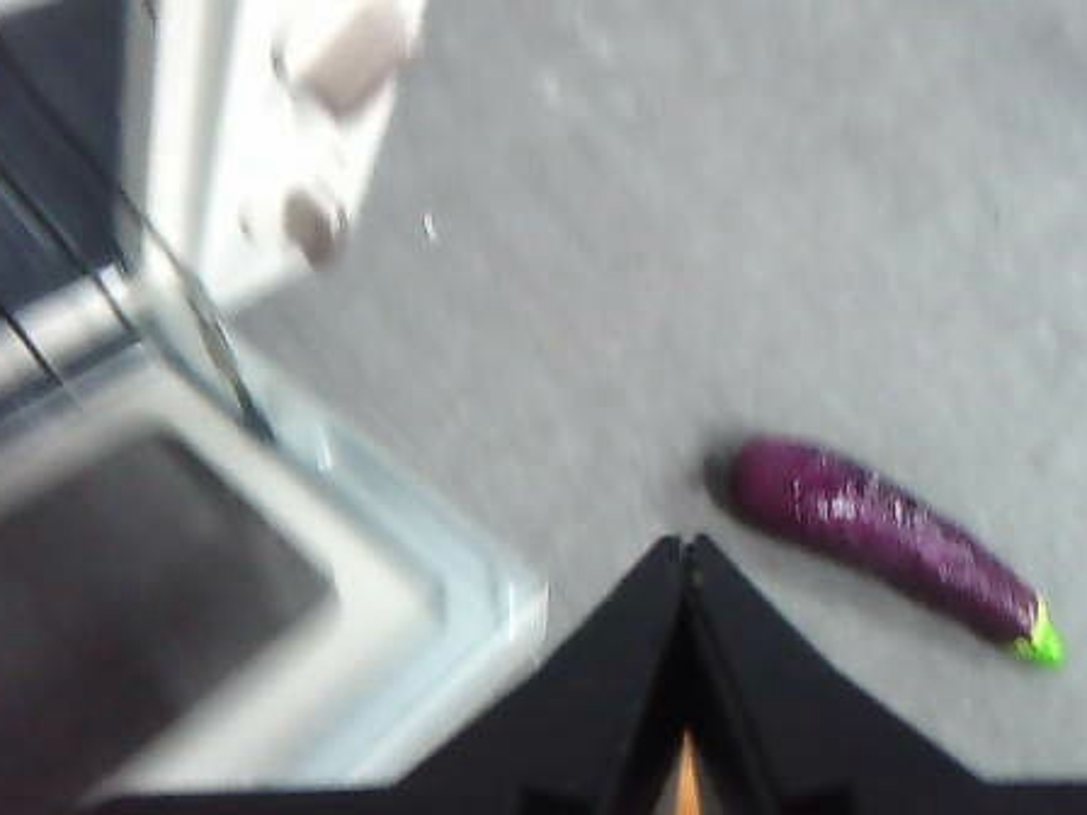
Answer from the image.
**Jaw opening for the eggplant located at column 801, row 493?**
3.3 cm

**Length of the eggplant located at column 801, row 493?**
15.1 cm

